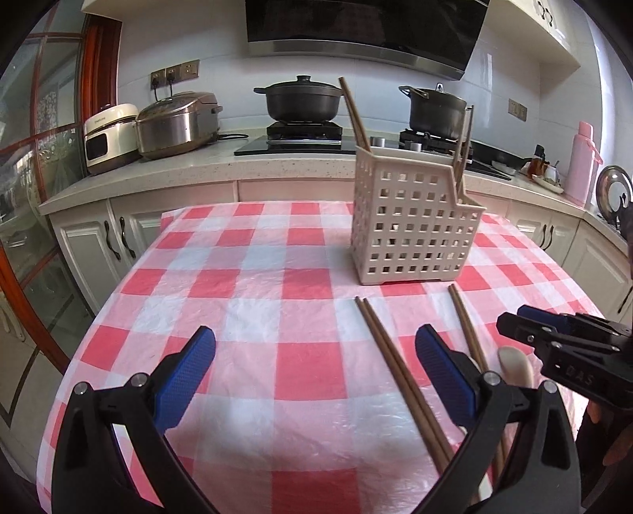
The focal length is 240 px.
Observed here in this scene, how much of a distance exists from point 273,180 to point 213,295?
0.988 feet

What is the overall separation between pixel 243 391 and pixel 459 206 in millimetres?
270

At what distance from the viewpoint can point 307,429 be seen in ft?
0.472

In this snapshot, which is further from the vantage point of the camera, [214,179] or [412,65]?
[412,65]

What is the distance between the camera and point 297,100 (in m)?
0.564

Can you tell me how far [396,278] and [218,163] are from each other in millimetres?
397

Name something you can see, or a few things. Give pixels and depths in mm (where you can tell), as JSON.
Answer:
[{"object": "tablecloth", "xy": [253, 316], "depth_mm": 236}, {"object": "cream slotted basket", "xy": [415, 233], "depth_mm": 243}, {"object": "spoon", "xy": [514, 364]}, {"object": "pink flask", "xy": [582, 158]}]

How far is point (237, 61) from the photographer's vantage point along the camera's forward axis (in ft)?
2.395

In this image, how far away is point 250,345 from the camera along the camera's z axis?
20.6 cm

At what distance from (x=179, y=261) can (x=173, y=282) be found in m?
0.051

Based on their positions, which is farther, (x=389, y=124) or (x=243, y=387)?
(x=389, y=124)

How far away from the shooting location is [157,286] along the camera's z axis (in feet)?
0.870

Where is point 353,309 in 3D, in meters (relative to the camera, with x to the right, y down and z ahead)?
(0.039, 0.051, 0.248)

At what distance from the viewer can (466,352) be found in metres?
0.195

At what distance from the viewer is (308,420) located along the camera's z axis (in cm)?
15.0

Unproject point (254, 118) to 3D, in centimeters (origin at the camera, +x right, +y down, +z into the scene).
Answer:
(-26.0, -60.2, 88.8)

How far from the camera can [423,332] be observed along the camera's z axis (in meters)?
0.105

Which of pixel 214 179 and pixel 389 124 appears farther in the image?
pixel 389 124
